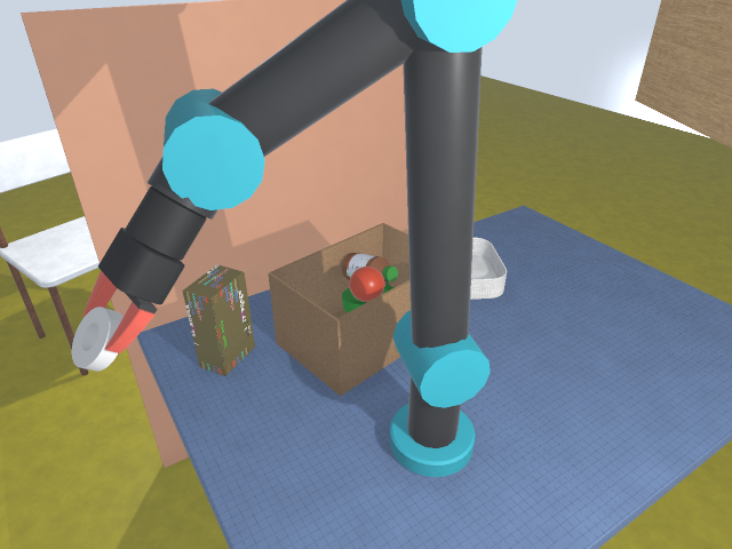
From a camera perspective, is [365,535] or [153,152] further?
[153,152]

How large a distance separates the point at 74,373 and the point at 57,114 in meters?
1.37

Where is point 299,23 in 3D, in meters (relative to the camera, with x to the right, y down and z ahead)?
(-0.170, -0.638, 1.359)

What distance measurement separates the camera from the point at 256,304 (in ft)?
3.94

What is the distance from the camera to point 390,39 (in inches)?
19.77

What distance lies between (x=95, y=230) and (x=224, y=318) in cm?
57.8

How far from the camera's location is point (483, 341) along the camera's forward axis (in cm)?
109.2

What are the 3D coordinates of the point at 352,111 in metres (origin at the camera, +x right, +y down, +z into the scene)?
(-0.038, -0.476, 1.563)

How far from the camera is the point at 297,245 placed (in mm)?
1675

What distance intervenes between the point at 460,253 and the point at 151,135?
0.96 metres

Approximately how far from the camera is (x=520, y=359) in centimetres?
104.5

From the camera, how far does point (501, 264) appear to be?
125.4 cm

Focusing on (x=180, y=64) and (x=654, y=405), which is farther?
(x=180, y=64)

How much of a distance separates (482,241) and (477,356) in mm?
681

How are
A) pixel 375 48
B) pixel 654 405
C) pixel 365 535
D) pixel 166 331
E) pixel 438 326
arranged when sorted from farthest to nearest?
pixel 166 331 > pixel 654 405 > pixel 365 535 > pixel 438 326 > pixel 375 48

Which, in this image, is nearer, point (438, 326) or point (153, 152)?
point (438, 326)

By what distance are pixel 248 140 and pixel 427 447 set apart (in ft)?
1.75

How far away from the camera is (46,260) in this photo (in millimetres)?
2045

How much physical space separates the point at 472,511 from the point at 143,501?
51.63 inches

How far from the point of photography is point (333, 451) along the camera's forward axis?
86.1 cm

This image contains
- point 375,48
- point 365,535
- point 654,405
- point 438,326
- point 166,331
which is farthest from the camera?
point 166,331

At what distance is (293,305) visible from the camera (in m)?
0.97

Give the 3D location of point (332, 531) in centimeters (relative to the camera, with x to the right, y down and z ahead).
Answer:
(-4.7, 35.8, 74.6)
